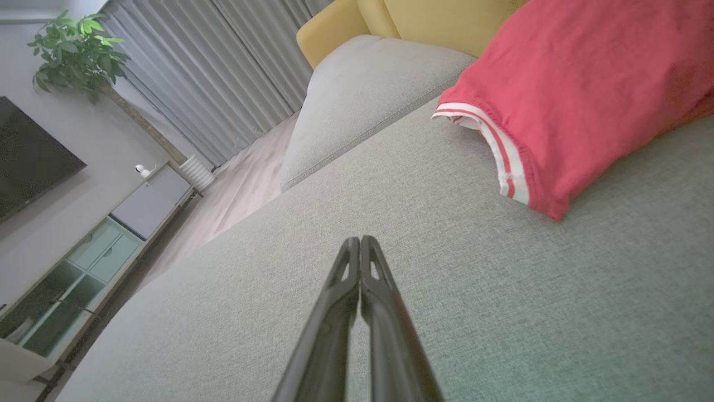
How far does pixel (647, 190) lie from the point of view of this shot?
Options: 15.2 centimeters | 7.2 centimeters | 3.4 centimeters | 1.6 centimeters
15.2 centimeters

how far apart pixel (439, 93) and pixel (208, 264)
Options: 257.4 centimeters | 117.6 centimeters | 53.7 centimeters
53.7 centimeters

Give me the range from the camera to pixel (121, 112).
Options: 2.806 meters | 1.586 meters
2.806 meters

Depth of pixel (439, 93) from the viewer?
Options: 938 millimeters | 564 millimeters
564 millimeters

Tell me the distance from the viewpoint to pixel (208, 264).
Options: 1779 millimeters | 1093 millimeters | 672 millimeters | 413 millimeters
413 millimeters

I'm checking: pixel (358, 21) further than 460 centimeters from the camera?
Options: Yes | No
No

